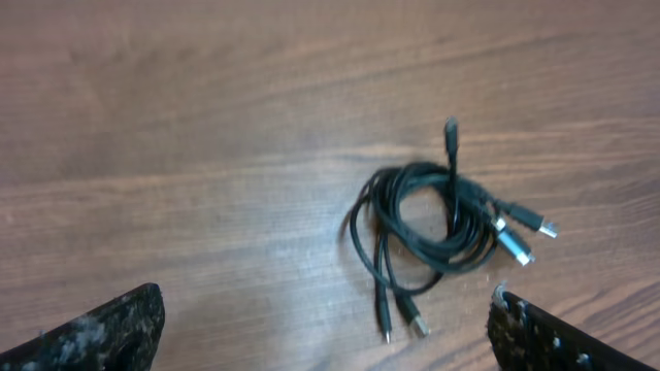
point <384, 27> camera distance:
35.8 centimetres
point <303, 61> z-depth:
32.6 centimetres
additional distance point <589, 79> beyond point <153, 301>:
29.1 centimetres
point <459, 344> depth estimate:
25.9 centimetres
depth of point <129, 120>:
27.8 centimetres
